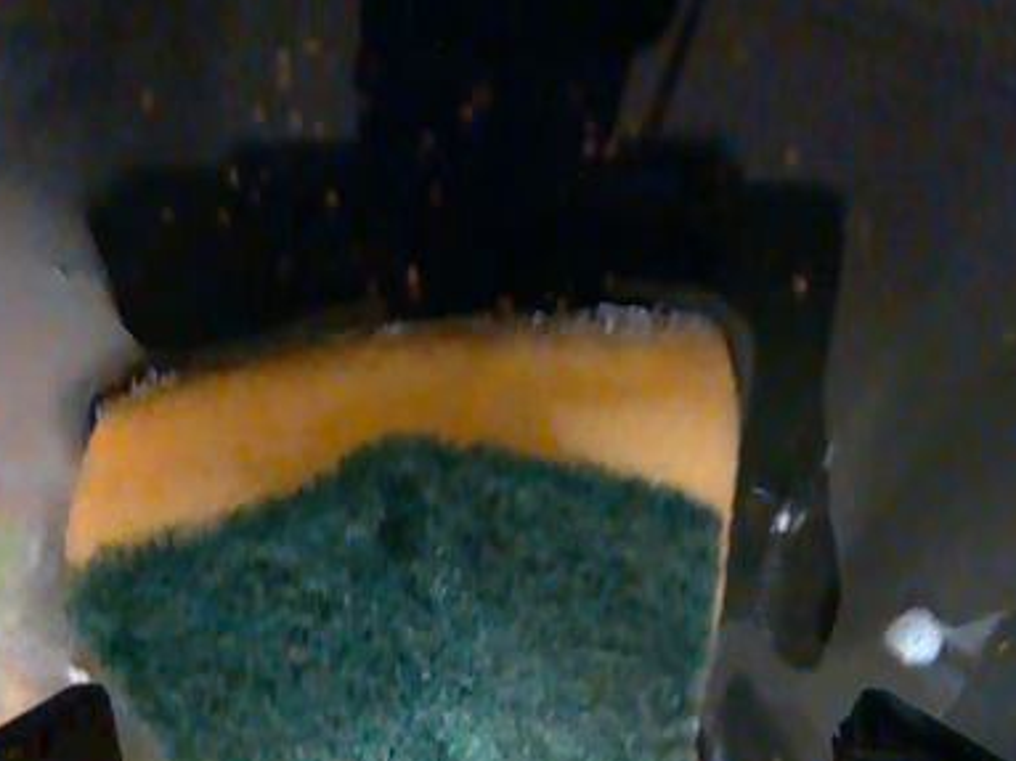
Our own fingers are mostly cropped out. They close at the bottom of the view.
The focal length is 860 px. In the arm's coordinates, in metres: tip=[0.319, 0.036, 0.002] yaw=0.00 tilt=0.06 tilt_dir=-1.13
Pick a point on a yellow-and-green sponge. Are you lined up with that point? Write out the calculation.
Yellow-and-green sponge: at (417, 613)
Where the gripper would land: (471, 735)
Error right in the image ≈ -0.005 m
Error up in the image ≈ 0.024 m
Image right, in the arm's axes = (cos(yaw), sin(yaw)) = (cos(0.00), sin(0.00)) = (1.000, 0.000)
Image up, in the arm's axes = (-sin(yaw), cos(yaw)) = (0.000, 1.000)
Move = error right * image right + error up * image up = -0.005 * (1.000, 0.000) + 0.024 * (0.000, 1.000) = (-0.005, 0.024) m
Target = tip + move = (0.319, 0.036) + (-0.005, 0.024) = (0.314, 0.060) m
Length of the move = sqrt((-0.005)^2 + 0.024^2) = 0.025 m
Lined up (within 0.02 m)? 0.025 >= 0.02, so no
